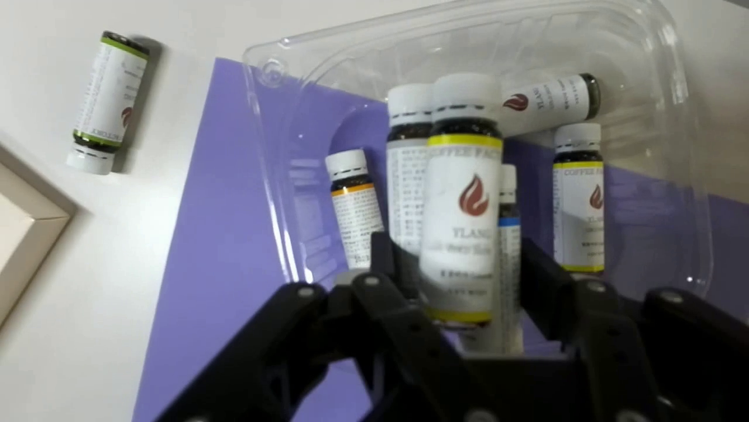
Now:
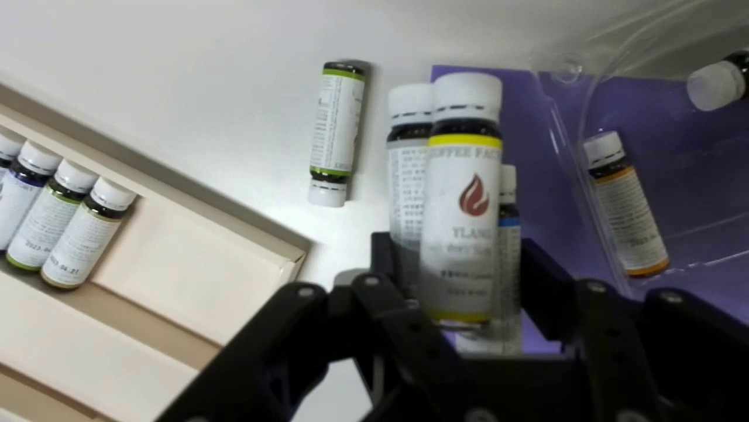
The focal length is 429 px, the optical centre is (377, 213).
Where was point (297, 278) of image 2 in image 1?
[59, 239]
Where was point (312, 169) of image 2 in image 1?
[75, 132]
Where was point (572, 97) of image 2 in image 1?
[340, 112]
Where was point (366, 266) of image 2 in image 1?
[129, 241]
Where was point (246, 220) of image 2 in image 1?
[17, 172]
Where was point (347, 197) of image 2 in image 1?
[117, 168]
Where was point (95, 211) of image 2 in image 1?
out of view
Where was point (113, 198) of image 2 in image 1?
out of view
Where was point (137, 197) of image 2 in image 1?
out of view
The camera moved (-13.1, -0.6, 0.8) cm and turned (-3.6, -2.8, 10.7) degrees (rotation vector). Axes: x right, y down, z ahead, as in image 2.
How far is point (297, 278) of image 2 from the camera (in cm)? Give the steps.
In image 1: (59, 239)
Lens distortion: small
Without the rotation = (59, 239) rotated by (3.6, 2.8, -10.7) degrees = (99, 266)
Parallax in x = 99 - 297 = -198 px
Pixels from centre = 99 - 377 = -278 px
Depth = (focal length × move right - pixels from centre × move ahead) / parallax = (429 × (-13.1) - (-278) × 0.8) / (-198) = (-5619.9 - (-222.4)) / (-198) = -5397.5 / (-198) = 27.3 cm
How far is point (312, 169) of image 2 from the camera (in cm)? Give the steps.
In image 1: (75, 132)
Lens distortion: small
Without the rotation = (75, 132) rotated by (3.6, 2.8, -10.7) degrees = (91, 162)
Parallax in x = 91 - 312 = -221 px
Pixels from centre = 91 - 377 = -286 px
Depth = (focal length × move right - pixels from centre × move ahead) / parallax = (429 × (-13.1) - (-286) × 0.8) / (-221) = (-5619.9 - (-228.8)) / (-221) = -5391.1 / (-221) = 24.4 cm
